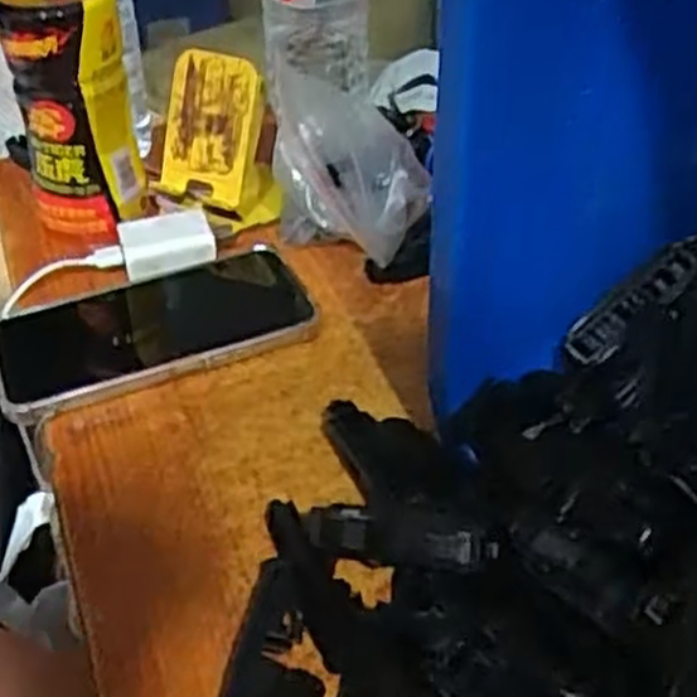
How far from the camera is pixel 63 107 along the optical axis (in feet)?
1.73

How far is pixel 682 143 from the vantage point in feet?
1.46

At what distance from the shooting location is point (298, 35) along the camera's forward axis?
0.64 m

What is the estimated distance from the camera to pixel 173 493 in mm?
442

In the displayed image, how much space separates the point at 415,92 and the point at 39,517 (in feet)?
1.23

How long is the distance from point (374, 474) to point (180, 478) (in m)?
0.09

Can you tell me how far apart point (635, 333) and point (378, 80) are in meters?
0.34

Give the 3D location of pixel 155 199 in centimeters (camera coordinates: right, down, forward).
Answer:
(-12.2, -9.4, 61.0)

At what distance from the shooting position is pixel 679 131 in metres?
0.44

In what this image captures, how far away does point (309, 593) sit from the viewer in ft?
1.26

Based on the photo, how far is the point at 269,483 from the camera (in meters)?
0.45

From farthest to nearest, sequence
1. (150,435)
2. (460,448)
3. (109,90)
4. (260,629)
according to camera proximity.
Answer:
(109,90), (150,435), (460,448), (260,629)

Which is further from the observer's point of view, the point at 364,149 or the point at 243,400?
the point at 364,149

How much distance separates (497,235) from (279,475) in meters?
0.14

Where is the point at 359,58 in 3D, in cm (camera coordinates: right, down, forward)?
(0.8, -19.9, 66.6)

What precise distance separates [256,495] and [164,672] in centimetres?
9.3

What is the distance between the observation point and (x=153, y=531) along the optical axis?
427 mm

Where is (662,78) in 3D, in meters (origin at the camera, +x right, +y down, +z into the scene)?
(0.131, -0.113, 0.416)

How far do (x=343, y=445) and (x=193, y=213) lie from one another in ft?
0.63

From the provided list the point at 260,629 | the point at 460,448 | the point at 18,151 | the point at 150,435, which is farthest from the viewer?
the point at 18,151

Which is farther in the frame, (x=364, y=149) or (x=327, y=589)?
(x=364, y=149)

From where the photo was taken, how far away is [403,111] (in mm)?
641

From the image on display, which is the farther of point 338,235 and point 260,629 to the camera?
point 338,235
